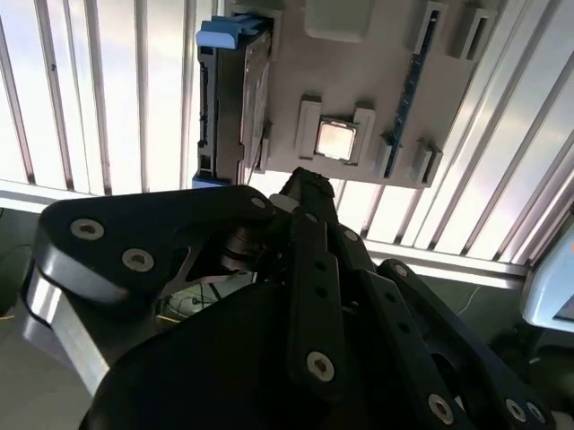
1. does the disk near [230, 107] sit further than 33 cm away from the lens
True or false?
False.
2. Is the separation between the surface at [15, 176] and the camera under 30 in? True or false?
True.
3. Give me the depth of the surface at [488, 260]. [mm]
411
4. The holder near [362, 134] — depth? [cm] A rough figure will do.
32
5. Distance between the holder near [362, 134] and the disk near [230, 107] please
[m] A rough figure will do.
0.18
